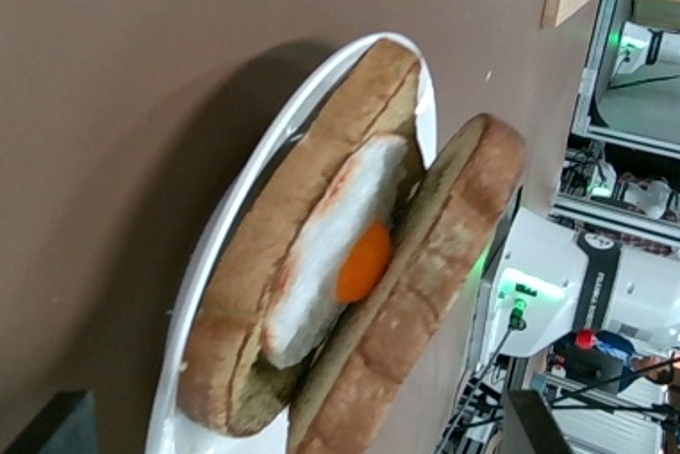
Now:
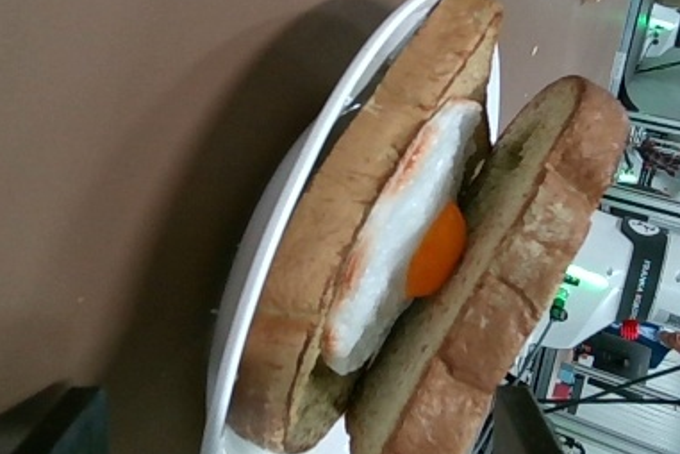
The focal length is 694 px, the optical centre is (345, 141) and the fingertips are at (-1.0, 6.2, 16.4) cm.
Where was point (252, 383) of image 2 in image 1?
[198, 372]
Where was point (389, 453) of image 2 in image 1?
[313, 432]
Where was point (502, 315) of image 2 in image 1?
[410, 318]
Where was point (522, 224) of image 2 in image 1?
[428, 242]
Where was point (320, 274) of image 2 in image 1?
[258, 281]
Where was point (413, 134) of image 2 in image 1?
[339, 165]
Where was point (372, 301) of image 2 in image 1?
[303, 305]
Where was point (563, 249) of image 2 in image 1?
[461, 263]
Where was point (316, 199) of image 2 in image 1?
[256, 218]
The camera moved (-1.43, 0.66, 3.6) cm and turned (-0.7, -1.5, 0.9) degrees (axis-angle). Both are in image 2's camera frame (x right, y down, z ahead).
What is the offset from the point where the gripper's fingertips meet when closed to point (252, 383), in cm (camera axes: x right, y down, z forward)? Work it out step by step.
Match in image 1: (198, 372)
Lens distortion: small
With the camera's turn undone = (198, 372) rotated by (0.7, 1.5, -0.9) degrees = (221, 364)
Disparity in x = 221 - 252 = -31 px
Pixels from centre = 221 - 345 = -124 px
Depth = (focal length * move right - pixels from centre * move ahead) / disparity = (694 * (-1.43) - (-124) * 3.6) / (-31) = (-992.42 - (-446.4)) / (-31) = -546.02 / (-31) = 17.6 cm
Right of the camera = (x - centre x) * depth / focal length = (252 - 345) * 17.6 / 694 = -2.4 cm
Down from the camera = (y - centre y) * depth / focal length = (383 - 141) * 17.6 / 694 = 6.1 cm
Offset = (right, down, depth) - fingertips = (-2.4, 6.1, 17.6) - (-1.0, 6.2, 16.4) = (-1.4, -0.1, 1.2) cm
Between the fingers? maybe
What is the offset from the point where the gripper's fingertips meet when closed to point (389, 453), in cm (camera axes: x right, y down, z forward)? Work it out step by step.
Match in image 1: (313, 432)
Lens distortion: small
With the camera's turn undone = (313, 432) rotated by (0.7, 1.5, -0.9) degrees = (336, 422)
Disparity in x = 336 - 389 = -53 px
Pixels from centre = 336 - 345 = -9 px
Depth = (focal length * move right - pixels from centre * move ahead) / disparity = (694 * (-1.43) - (-9) * 3.6) / (-53) = (-992.42 - (-32.4)) / (-53) = -960.02 / (-53) = 18.1 cm
Right of the camera = (x - centre x) * depth / focal length = (389 - 345) * 18.1 / 694 = 1.1 cm
Down from the camera = (y - centre y) * depth / focal length = (453 - 141) * 18.1 / 694 = 8.1 cm
Offset = (right, down, depth) - fingertips = (1.1, 8.1, 18.1) - (-1.0, 6.2, 16.4) = (2.1, 1.9, 1.7) cm
Between the fingers? no
